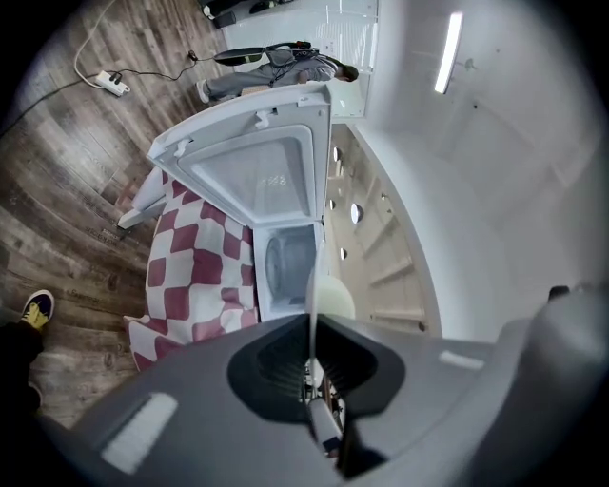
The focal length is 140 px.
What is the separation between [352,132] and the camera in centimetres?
262.7

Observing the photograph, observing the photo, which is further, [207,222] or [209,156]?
[207,222]

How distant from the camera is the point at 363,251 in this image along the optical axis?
6007 mm

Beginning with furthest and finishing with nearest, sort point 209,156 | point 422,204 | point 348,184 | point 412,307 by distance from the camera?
1. point 348,184
2. point 412,307
3. point 422,204
4. point 209,156

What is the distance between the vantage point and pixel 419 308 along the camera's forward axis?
3.073m

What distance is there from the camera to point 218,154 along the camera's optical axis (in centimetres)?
16.1

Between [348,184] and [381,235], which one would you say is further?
[348,184]

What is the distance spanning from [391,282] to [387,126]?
4539mm

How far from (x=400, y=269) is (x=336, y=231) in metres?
3.118

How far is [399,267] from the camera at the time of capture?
392.5 centimetres

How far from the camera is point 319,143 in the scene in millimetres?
166

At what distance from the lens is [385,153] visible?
79.72 inches

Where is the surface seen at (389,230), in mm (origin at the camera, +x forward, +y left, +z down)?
(4316, -2680, -418)

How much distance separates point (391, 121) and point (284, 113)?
3.698m

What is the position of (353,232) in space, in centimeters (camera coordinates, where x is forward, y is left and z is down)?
(627.7, -206.5, -48.9)

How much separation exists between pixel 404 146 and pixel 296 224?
122.24 inches

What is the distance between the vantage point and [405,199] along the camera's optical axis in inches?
63.00
